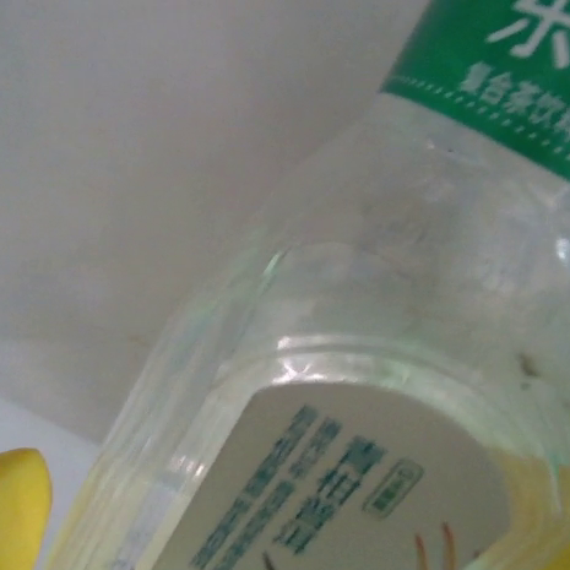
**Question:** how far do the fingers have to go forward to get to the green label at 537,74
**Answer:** 1.5 cm.

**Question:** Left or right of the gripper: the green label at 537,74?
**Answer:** Right.

